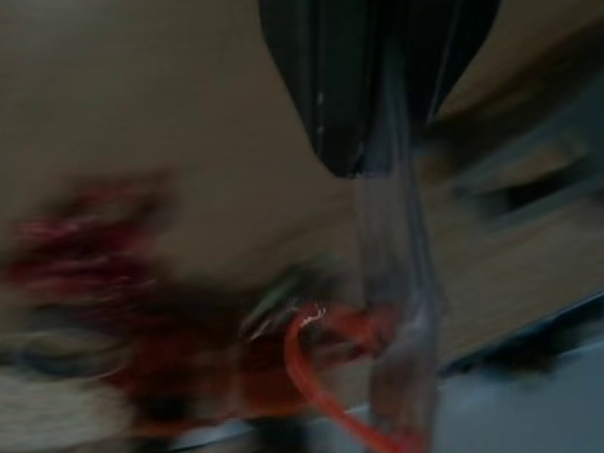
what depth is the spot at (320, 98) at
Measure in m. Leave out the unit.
0.078
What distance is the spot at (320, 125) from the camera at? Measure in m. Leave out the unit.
0.084
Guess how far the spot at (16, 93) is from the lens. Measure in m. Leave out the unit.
0.213
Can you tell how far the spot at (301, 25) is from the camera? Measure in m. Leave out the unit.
0.070
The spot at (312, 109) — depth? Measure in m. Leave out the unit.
0.080
